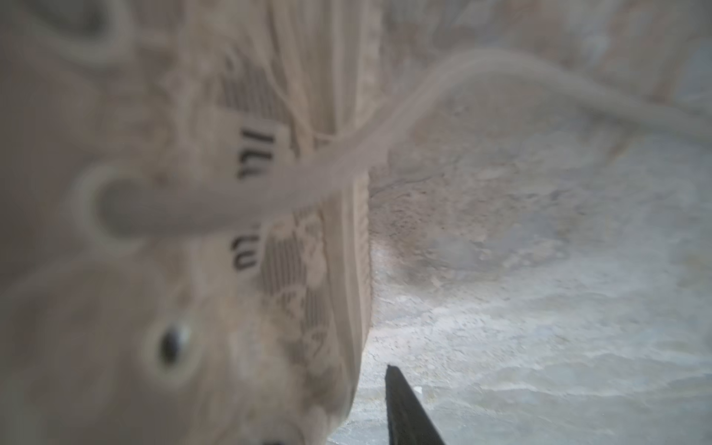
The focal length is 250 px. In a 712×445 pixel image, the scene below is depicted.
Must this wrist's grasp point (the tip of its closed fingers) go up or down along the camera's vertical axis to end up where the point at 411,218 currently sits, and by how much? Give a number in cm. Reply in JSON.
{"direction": "up", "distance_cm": 5.7}

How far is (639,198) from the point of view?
0.08m

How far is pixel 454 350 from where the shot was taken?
0.13 m

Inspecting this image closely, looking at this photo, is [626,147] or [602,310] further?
[602,310]

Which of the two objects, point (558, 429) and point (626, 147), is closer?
point (626, 147)

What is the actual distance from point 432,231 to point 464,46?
2.24 inches

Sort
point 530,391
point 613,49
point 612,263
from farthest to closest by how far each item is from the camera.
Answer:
point 530,391 → point 612,263 → point 613,49

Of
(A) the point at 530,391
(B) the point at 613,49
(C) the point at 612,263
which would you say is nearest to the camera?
(B) the point at 613,49

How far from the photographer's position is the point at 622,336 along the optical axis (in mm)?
112

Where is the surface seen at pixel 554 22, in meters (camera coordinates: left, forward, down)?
(-0.055, 0.066, -0.053)

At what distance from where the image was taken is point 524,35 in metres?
0.07

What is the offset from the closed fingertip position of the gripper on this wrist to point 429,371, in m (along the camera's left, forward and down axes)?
(-0.048, 0.047, 0.022)

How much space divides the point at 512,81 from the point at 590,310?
3.88 inches

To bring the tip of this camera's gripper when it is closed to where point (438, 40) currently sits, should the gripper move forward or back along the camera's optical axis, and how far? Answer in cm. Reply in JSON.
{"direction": "back", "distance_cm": 2.4}

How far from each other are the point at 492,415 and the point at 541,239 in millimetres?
119

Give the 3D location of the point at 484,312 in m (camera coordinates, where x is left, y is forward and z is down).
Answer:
(-0.065, 0.116, 0.033)

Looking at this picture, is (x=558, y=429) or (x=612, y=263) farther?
(x=558, y=429)

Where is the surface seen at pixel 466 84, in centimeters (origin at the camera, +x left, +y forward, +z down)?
(-3.7, 7.5, -4.3)

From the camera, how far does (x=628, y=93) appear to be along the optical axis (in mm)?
71

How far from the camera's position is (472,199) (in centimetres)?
9.2

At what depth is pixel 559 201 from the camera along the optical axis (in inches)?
3.47

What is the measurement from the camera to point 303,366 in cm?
8.8

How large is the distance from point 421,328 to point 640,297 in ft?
0.29

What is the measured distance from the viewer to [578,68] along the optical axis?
0.07m

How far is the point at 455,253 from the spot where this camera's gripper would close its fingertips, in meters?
0.06

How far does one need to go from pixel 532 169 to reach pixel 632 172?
30 mm

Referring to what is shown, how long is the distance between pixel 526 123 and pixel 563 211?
35mm
